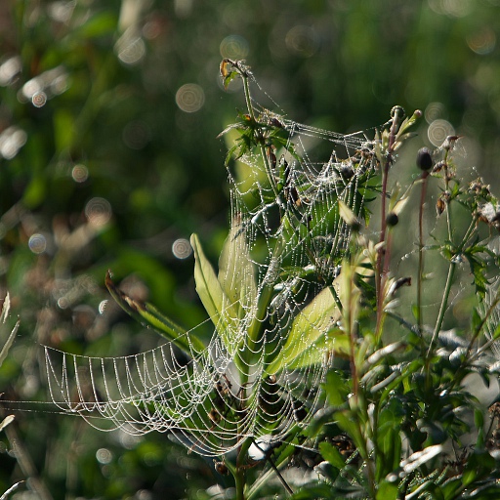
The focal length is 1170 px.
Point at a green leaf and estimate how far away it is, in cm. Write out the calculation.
Pixel: (214, 298)
Edges: (191, 235), (234, 351)
Size in pixels = √((234 - 191)² + (351 - 235)²) = 124 px
Real size ≈ 7.7 cm
Depth = focal length · real size / size in pixels = 1170 · 7.7 / 124 = 72.7 cm
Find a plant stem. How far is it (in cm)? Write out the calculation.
Pixel: (421, 254)
Edges: (419, 334), (423, 172)
Size in pixels = √((423 - 419)² + (334 - 172)²) = 162 px
Real size ≈ 9.0 cm
Depth = focal length · real size / size in pixels = 1170 · 9.0 / 162 = 65.0 cm
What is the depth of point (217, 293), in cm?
73.4
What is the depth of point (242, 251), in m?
0.749
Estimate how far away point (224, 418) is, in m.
0.713
